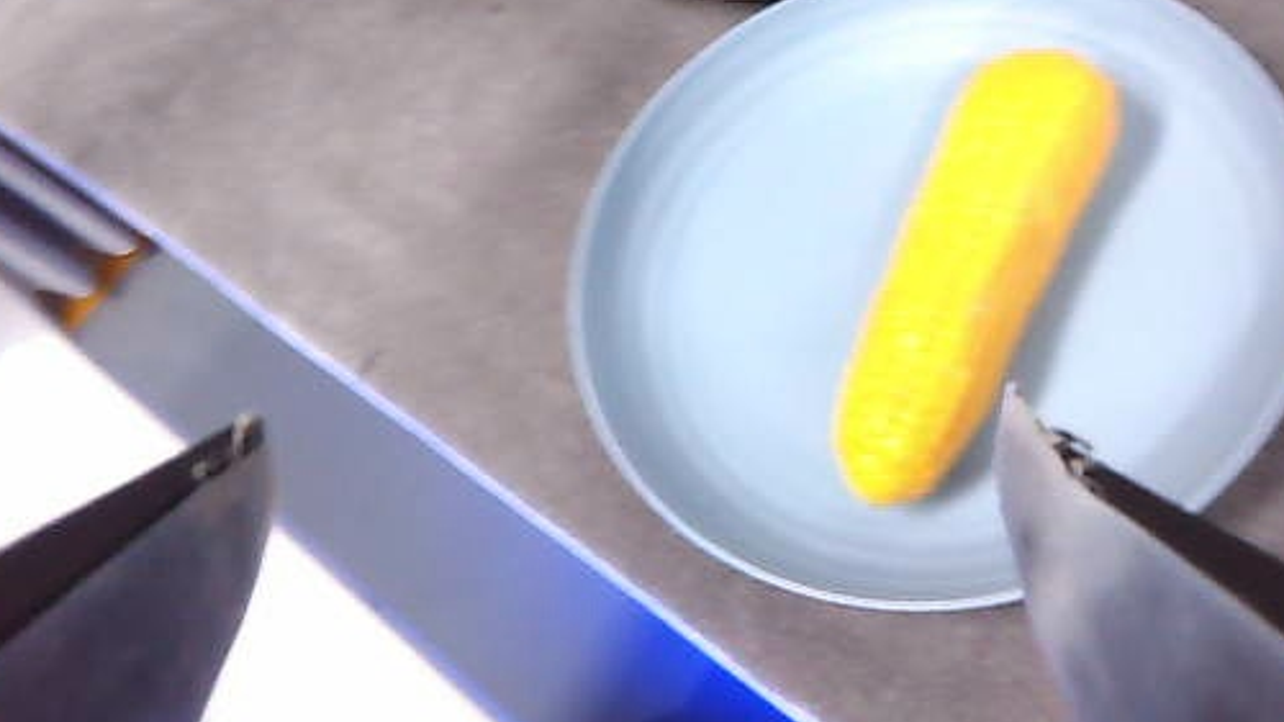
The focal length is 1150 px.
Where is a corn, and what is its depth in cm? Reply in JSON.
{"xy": [1028, 137], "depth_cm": 29.8}
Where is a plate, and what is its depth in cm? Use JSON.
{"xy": [743, 209], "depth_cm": 36.4}
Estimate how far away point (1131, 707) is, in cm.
10.3
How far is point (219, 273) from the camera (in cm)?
45.0
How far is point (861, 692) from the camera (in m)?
0.28
